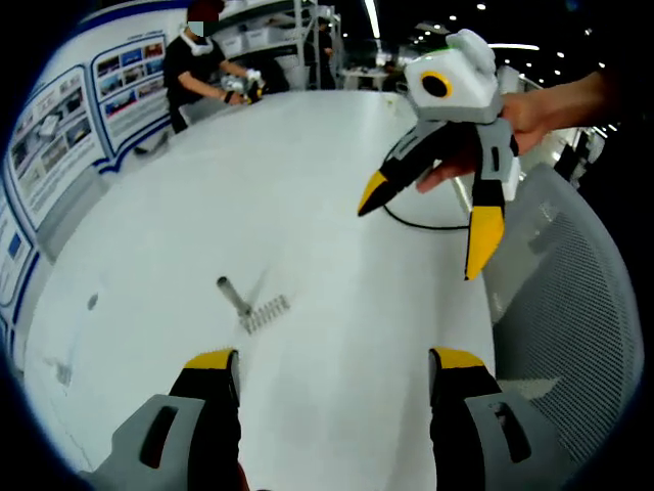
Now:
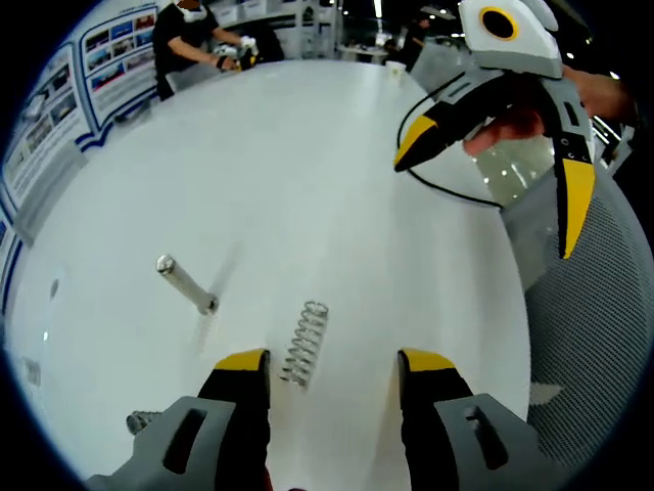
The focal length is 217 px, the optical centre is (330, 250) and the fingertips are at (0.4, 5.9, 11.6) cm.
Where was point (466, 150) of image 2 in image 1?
[419, 190]
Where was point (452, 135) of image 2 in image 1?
[401, 184]
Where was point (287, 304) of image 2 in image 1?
[314, 311]
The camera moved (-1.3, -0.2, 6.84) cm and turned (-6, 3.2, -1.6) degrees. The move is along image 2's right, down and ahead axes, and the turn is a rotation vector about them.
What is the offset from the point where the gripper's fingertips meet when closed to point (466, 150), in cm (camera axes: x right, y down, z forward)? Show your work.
Same point in image 1: (419, 190)
Lens distortion: too large to triangulate
Depth by eye: about 14.3 cm
Right of the camera: about 11.5 cm
Down from the camera: about -8.4 cm
Offset = (right, down, depth) - fingertips = (11.5, -8.4, 14.3) - (0.4, 5.9, 11.6) = (11.1, -14.3, 2.7) cm
Would closing now pinch that exact spot? no
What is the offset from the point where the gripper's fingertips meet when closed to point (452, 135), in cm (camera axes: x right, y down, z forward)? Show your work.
Same point in image 1: (401, 184)
Lens distortion: too large to triangulate
Depth by eye: about 12.1 cm
Right of the camera: about 8.6 cm
Down from the camera: about -8.1 cm
Offset = (right, down, depth) - fingertips = (8.6, -8.1, 12.1) - (0.4, 5.9, 11.6) = (8.2, -14.0, 0.5) cm
Would closing now pinch that exact spot? no
